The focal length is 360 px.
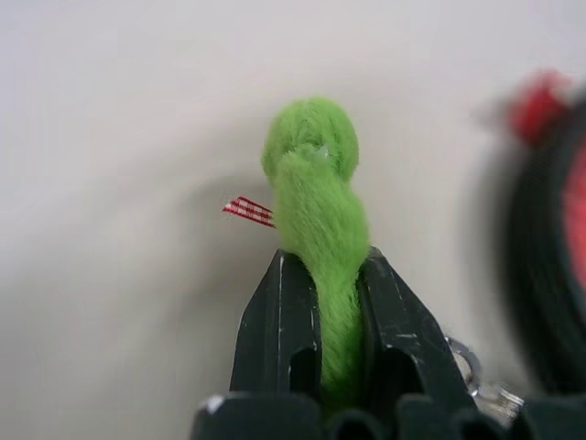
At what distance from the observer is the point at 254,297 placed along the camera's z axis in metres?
0.07

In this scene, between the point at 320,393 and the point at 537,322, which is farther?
the point at 537,322

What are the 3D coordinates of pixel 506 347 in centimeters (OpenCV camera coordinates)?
(6.3, 3.8, 10.6)

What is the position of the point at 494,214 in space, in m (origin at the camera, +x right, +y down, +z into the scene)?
(0.071, -0.002, 0.127)

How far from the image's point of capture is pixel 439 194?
13.3 cm

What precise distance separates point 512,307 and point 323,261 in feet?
0.25

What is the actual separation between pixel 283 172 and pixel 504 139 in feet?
0.34

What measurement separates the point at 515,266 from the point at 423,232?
30 millimetres

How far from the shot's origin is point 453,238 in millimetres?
124

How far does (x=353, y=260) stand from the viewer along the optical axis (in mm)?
76

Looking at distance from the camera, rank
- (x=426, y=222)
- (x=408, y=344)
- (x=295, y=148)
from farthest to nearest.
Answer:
(x=426, y=222) > (x=295, y=148) > (x=408, y=344)

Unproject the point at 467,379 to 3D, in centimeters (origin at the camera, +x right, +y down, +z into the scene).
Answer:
(4.9, 4.5, 10.2)

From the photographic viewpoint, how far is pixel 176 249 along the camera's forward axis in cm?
12.3

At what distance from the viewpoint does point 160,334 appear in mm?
109

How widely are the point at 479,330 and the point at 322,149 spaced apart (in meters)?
0.07

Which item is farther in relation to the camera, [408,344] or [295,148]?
[295,148]

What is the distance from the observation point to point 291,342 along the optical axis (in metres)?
0.06

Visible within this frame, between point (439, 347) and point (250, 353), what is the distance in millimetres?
33

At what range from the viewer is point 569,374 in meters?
0.09

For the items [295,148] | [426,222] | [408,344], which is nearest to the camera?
[408,344]

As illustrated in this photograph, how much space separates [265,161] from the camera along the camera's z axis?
98mm

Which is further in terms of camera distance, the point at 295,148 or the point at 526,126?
the point at 526,126
